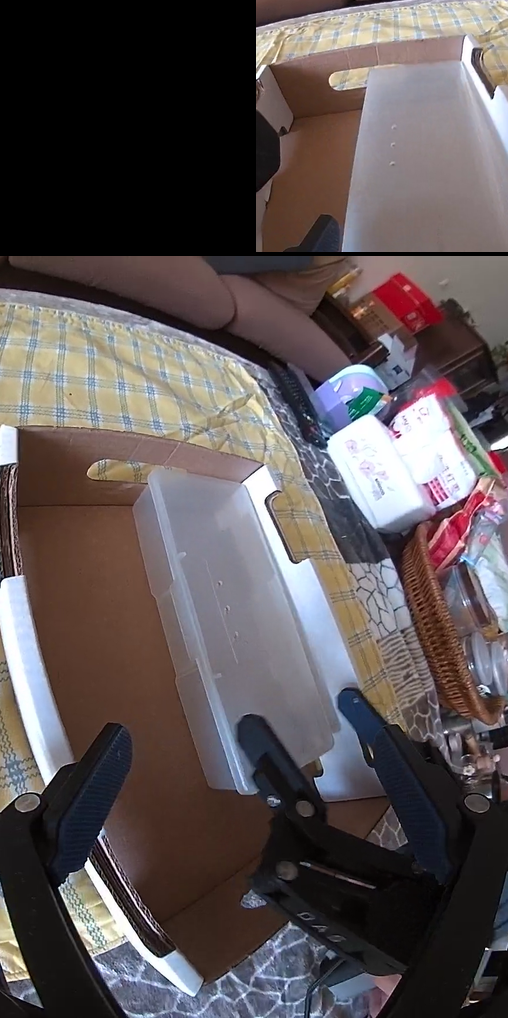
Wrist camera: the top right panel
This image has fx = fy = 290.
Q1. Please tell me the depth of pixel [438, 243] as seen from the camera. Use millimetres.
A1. 113 millimetres

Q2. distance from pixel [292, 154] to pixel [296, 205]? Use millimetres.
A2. 53 millimetres

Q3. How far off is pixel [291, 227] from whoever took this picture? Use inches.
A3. 7.0 inches

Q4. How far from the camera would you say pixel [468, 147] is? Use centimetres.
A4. 15.1 centimetres

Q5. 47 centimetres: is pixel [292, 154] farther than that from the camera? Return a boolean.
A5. false

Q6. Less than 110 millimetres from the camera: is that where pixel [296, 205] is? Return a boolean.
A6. false

